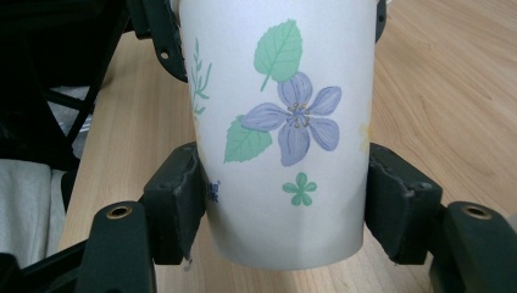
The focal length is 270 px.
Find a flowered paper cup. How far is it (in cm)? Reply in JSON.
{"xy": [278, 54], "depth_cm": 6.4}
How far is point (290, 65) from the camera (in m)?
0.064
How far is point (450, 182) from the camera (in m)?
0.208
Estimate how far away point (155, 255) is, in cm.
7.0
